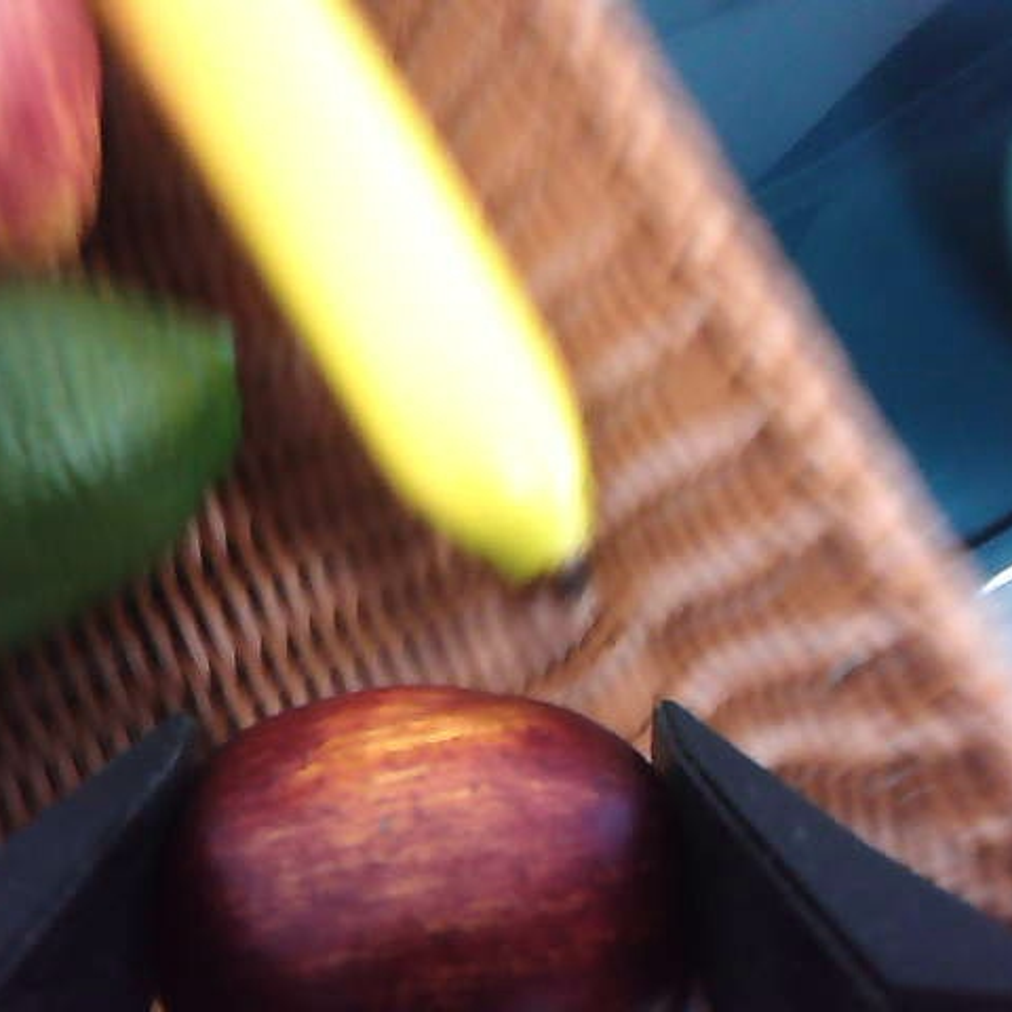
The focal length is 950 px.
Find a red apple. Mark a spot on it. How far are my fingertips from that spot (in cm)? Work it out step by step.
Where the fingertips would meet: at (436, 736), depth ≈ 12.3 cm
Red apple: at (393, 848), depth ≈ 9.7 cm
Ahead = object depth - fingertip depth = 9.7 - 12.3 = -2.6 cm
Right of the fingertips ≈ -0.5 cm
Down from the fingertips ≈ 0.5 cm
Straight-line distance = √(ahead² + right² + down²) = √((-2.6)² + (-0.5)² + 0.5²) = 2.7 cm
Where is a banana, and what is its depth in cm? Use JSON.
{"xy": [332, 178], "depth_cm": 16.8}
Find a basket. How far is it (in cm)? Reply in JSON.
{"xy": [776, 589], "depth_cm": 17.0}
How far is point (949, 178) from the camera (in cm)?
23.7
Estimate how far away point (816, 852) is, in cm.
8.5
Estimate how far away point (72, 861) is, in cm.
8.7
